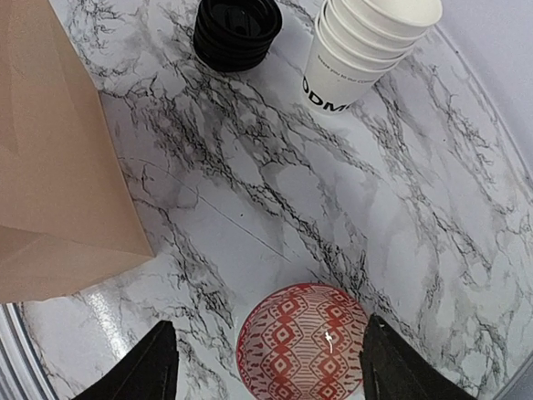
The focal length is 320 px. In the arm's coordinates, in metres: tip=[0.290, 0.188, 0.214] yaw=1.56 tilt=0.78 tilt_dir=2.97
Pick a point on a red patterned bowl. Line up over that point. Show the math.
Red patterned bowl: pixel (302, 345)
Where the gripper would land: (236, 297)
Gap right in the image ≈ 0.063 m
Gap up in the image ≈ -0.048 m
Image right, in the arm's axes = (cos(yaw), sin(yaw)) = (cos(1.56), sin(1.56)) = (0.011, 1.000)
Image up, in the arm's axes = (-sin(yaw), cos(yaw)) = (-1.000, 0.011)
Move = gap right × image right + gap up × image up = 0.063 × (0.011, 1.000) + (-0.048) × (-1.000, 0.011) = (0.049, 0.062) m
Goal = tip + move = (0.290, 0.188) + (0.049, 0.062) = (0.339, 0.250) m
Length of the move = √(0.049² + 0.062²) = 0.079 m
Lined up before the move (within 0.02 m)? 0.079 ≥ 0.02, so no
